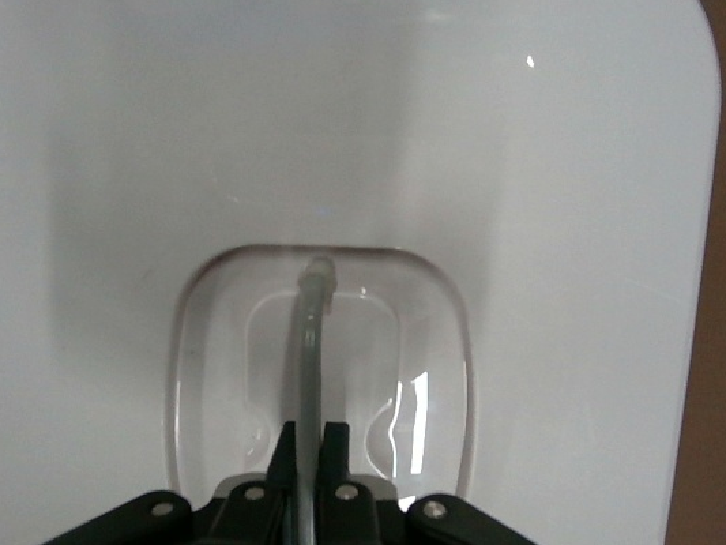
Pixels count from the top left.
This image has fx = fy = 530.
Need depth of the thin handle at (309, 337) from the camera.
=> about 0.163m
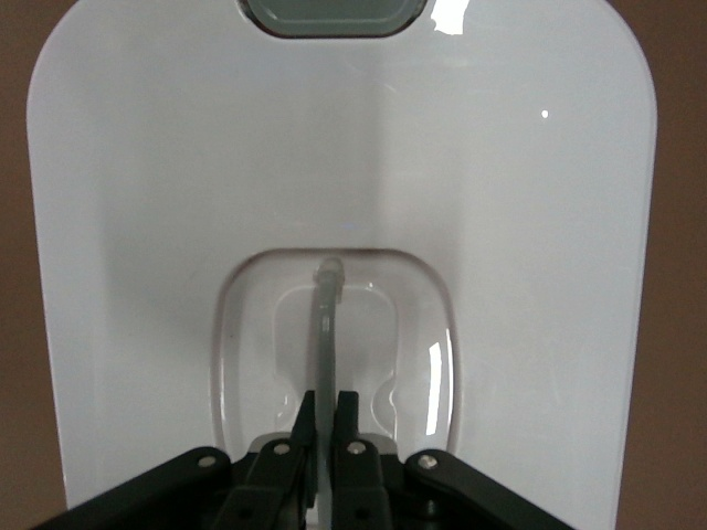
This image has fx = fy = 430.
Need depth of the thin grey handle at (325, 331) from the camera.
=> about 0.172m
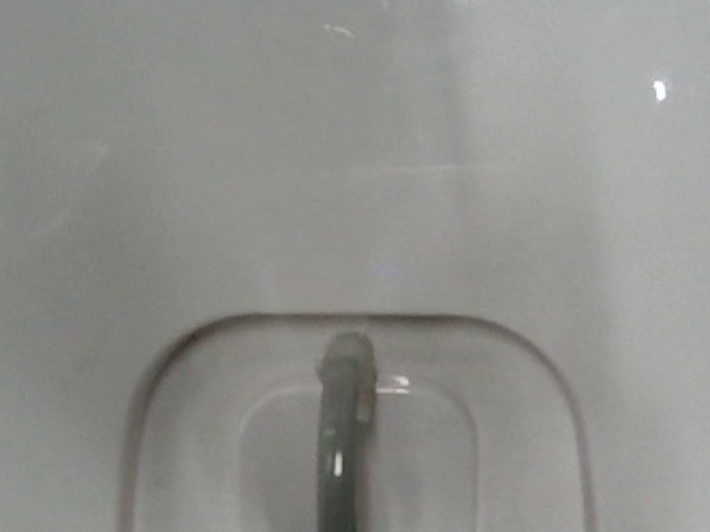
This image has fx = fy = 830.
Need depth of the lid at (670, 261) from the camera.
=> about 0.152m
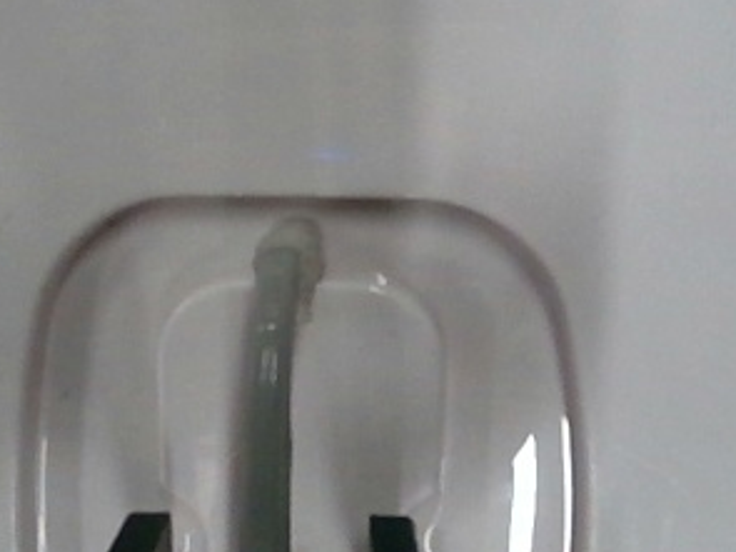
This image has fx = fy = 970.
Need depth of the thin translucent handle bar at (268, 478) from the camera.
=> about 0.165m
